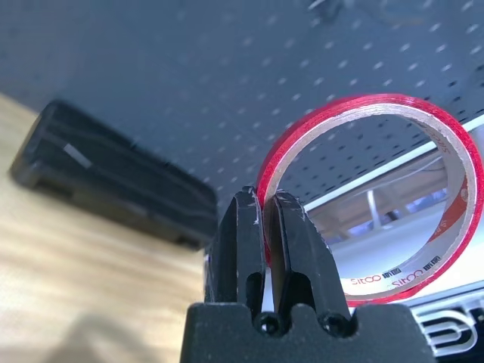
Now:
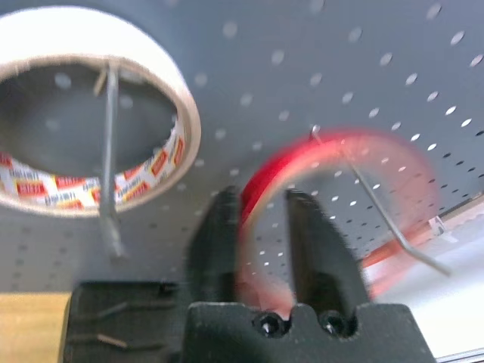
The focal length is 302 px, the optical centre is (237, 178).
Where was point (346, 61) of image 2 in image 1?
out of view
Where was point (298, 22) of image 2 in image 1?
out of view
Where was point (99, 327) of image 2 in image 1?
[68, 140]
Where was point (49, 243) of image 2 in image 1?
[51, 23]
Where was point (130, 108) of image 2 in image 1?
out of view
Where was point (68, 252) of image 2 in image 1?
[64, 48]
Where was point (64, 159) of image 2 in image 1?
out of view
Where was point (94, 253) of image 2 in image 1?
[87, 62]
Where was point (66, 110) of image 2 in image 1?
out of view
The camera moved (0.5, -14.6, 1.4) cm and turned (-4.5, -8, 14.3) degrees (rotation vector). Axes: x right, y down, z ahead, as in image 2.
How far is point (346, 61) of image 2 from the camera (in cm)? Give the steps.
Match in image 1: out of view, so can't triangulate
Estimated depth ≈ 15.3 cm
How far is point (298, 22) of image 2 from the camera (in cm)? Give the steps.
Match in image 1: out of view, so can't triangulate
Estimated depth ≈ 13.2 cm
